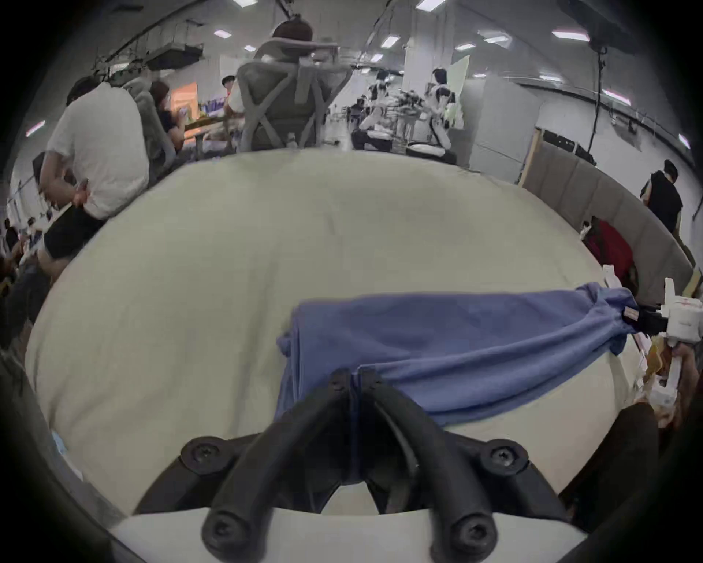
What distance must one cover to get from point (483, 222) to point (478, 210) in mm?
69

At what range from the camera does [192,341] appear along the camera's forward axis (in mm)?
166

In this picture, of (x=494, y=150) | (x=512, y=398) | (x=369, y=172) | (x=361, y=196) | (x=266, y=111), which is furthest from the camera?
(x=494, y=150)

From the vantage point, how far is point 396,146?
9.980ft

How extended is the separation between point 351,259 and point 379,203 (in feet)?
0.66

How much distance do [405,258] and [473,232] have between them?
201 mm

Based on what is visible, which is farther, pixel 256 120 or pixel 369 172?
pixel 256 120

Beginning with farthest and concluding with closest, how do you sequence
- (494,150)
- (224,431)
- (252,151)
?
(494,150) > (252,151) > (224,431)

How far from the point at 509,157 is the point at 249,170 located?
348.3cm

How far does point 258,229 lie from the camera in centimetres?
31.4

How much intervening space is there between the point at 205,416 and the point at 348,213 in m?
0.36

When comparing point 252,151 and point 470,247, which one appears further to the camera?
point 252,151

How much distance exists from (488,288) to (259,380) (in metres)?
0.30

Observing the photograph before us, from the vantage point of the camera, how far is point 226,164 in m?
0.67

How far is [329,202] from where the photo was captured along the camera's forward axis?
396 mm

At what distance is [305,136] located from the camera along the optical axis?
90.8 cm

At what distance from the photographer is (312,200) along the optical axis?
398mm

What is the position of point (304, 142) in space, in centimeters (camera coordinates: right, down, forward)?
(-25.2, -73.4, 92.0)

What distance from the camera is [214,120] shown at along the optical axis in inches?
41.57

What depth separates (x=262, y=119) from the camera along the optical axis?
728mm

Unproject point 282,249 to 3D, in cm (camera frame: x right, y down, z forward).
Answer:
(-9.6, -4.5, 27.8)

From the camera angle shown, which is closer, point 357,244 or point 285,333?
point 285,333

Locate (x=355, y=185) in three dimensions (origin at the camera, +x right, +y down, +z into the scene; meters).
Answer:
(0.009, -0.241, 0.483)
